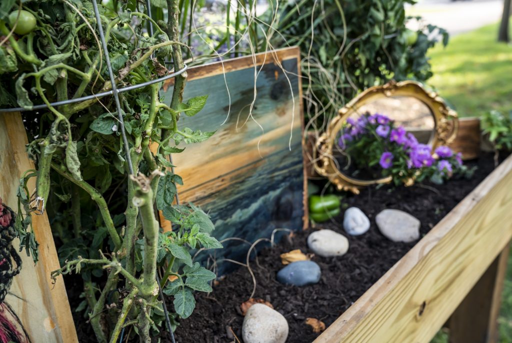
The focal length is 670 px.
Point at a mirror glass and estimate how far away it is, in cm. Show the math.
Position in the image: (376, 114)
Edge pixels: (335, 162), (424, 103)
Span in pixels = sqrt((424 - 335)^2 + (162 - 103)^2) = 107 px
Real span: about 23.4 cm
Distance = focal length * real span / span in pixels = 670 * 23.4 / 107 = 146.5 cm
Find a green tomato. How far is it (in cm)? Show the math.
Position in the image: (323, 203)
Edge pixels: (309, 205), (339, 201)
Span in pixels = sqrt((339 - 309)^2 + (205 - 201)^2) = 30 px
Real span: about 6.2 cm
Distance = focal length * real span / span in pixels = 670 * 6.2 / 30 = 138.5 cm
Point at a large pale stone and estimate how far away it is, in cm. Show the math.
Position in the image: (398, 226)
Edge pixels: (375, 217), (419, 234)
Span in pixels = sqrt((419 - 375)^2 + (234 - 217)^2) = 47 px
Real span: about 9.2 cm
Distance = focal length * real span / span in pixels = 670 * 9.2 / 47 = 131.1 cm
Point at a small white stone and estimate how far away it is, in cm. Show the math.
Position in the image: (327, 243)
Edge pixels: (307, 240), (348, 247)
Span in pixels = sqrt((348 - 307)^2 + (247 - 240)^2) = 42 px
Real span: about 7.7 cm
Distance = focal length * real span / span in pixels = 670 * 7.7 / 42 = 122.8 cm
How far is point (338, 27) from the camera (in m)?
1.39
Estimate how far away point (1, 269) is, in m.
0.90
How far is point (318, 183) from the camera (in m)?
1.46
